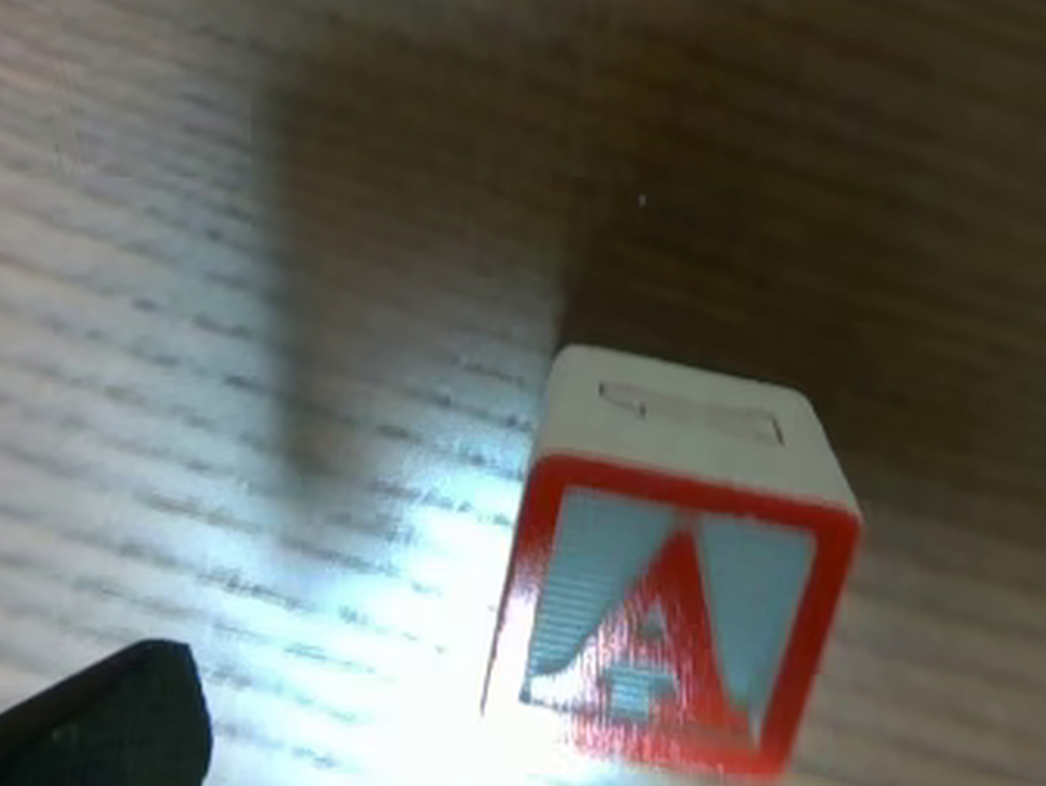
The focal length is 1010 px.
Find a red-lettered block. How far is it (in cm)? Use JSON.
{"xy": [687, 514], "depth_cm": 8.6}
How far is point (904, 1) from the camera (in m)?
0.105
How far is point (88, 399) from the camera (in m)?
0.114
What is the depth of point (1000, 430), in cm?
11.9
